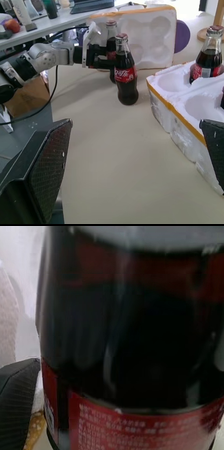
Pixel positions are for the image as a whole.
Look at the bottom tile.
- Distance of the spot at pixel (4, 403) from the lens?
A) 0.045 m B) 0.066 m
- B
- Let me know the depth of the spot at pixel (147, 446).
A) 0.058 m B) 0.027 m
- A
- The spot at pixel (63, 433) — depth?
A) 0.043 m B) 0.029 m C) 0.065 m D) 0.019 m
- C
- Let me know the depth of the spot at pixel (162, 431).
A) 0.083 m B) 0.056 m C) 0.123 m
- B
